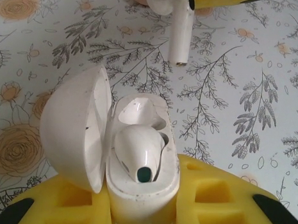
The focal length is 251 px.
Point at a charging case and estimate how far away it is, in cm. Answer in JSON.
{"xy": [145, 189], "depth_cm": 6.1}
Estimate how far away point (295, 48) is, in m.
0.292
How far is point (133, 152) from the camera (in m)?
0.063
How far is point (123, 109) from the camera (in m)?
0.085
